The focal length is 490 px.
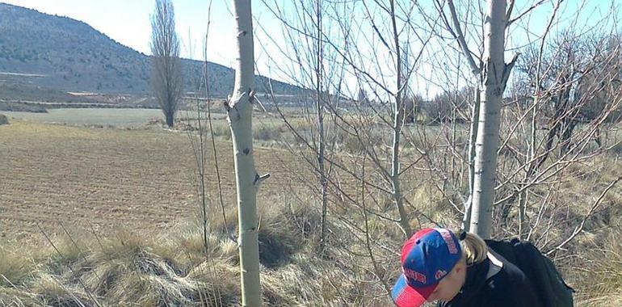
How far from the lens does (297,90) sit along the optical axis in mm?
4230

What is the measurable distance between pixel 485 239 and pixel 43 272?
4140 mm

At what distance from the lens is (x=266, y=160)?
55.0 ft

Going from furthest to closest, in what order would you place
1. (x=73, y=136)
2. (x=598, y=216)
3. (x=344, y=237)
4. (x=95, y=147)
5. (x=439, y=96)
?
(x=73, y=136)
(x=95, y=147)
(x=598, y=216)
(x=344, y=237)
(x=439, y=96)

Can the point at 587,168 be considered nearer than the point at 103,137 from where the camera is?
Yes

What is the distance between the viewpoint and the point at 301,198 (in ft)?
22.1

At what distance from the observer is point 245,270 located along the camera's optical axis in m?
2.10

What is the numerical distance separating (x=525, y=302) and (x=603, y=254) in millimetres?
3931

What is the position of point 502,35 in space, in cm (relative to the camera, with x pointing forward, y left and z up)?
(205, -81, 50)

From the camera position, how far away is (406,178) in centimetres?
572

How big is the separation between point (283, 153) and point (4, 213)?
6653 mm

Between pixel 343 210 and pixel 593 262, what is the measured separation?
2395 mm

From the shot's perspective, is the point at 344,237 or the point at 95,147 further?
the point at 95,147

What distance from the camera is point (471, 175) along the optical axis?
101 inches

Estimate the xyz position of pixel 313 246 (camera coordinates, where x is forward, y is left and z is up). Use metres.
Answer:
(5.80, -0.02, -1.12)

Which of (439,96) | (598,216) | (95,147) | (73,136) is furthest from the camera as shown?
(73,136)

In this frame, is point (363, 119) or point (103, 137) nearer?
point (363, 119)

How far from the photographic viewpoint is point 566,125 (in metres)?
3.90

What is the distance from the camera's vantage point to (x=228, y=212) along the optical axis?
6.54 meters

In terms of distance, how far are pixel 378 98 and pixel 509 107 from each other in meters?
1.49

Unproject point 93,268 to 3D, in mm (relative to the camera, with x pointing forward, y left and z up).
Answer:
(4641, 2080, -1100)

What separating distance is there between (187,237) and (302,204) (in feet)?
5.28

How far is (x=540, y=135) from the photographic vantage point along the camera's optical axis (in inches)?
169
